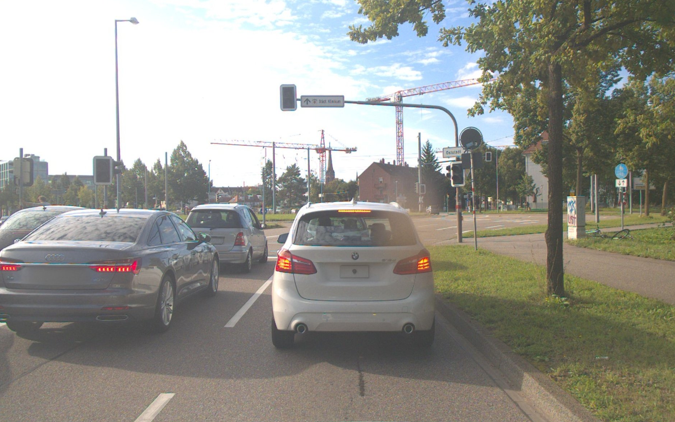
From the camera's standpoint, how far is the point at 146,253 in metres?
6.82

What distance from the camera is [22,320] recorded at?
6.27 m

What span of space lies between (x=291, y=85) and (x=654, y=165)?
2684 cm

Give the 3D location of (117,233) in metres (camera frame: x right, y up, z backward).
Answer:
(-2.63, -0.26, -7.01)

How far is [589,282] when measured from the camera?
9.65m

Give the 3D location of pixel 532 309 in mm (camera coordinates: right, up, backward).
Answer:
(2524, -1212, -7527)

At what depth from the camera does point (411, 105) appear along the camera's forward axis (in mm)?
23697

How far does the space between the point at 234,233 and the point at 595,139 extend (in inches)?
1014

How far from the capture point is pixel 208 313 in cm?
854

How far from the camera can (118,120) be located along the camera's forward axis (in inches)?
1051

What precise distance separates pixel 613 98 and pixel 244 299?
27904 mm

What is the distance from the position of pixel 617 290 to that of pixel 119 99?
23.6 meters

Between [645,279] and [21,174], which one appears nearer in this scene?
[645,279]

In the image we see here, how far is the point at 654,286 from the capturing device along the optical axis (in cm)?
949

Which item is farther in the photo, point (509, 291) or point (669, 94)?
point (669, 94)

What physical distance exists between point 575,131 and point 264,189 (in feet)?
63.5

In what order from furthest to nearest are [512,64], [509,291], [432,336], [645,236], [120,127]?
[120,127] → [645,236] → [512,64] → [509,291] → [432,336]

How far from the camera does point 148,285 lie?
6452 millimetres

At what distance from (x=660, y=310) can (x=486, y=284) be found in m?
3.09

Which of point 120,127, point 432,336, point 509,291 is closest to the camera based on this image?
point 432,336

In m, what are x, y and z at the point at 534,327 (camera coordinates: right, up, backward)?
(2.21, -1.25, -6.52)

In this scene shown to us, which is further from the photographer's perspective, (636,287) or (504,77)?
(504,77)

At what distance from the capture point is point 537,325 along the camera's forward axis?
6.61m
